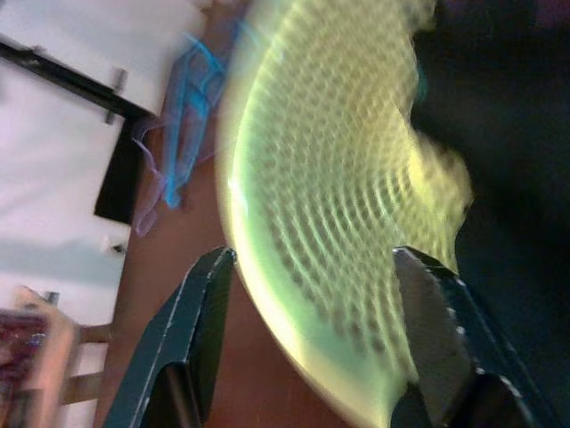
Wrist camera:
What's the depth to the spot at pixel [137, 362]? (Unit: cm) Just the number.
6.8
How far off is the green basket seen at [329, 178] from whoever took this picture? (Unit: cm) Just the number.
23.6
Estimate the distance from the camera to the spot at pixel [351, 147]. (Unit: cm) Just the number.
24.3
